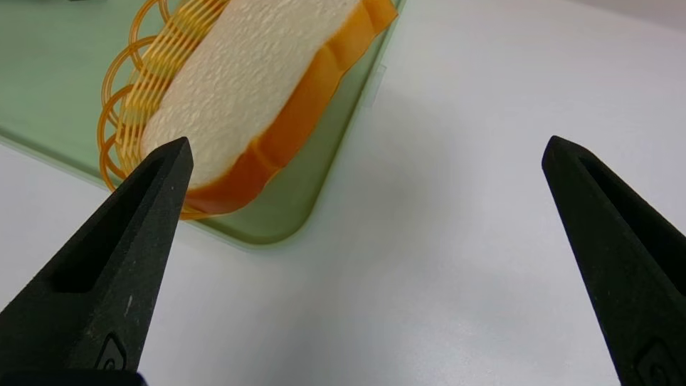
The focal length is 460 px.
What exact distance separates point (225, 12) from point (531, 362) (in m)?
0.261

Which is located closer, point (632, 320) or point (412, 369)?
point (632, 320)

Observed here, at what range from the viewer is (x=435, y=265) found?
0.271 m

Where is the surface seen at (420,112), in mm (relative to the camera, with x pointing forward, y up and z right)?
(289, 51, 48)

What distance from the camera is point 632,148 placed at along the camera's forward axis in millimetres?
277

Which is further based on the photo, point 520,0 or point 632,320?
point 520,0

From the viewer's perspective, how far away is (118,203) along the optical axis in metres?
0.090

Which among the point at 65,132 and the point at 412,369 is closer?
the point at 412,369

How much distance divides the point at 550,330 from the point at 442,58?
0.567 feet

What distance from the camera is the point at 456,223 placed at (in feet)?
0.901

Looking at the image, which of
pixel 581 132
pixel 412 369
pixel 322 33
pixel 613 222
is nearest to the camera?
pixel 613 222

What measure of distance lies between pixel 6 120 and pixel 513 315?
0.350 m

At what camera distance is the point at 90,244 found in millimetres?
81

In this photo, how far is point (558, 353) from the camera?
0.258 meters

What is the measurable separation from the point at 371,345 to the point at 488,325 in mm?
66

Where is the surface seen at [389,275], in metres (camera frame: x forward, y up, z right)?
(0.271, -0.048, 0.027)

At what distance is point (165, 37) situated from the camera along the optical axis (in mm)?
261

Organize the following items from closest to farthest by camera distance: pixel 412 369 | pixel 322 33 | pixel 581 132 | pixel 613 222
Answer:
pixel 613 222 → pixel 322 33 → pixel 412 369 → pixel 581 132

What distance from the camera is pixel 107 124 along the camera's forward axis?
0.298m

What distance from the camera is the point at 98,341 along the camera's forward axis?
6.8 cm

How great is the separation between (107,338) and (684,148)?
316 millimetres

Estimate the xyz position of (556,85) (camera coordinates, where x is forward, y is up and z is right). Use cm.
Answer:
(28.7, 6.7, 13.2)

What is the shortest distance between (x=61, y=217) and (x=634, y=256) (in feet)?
1.028
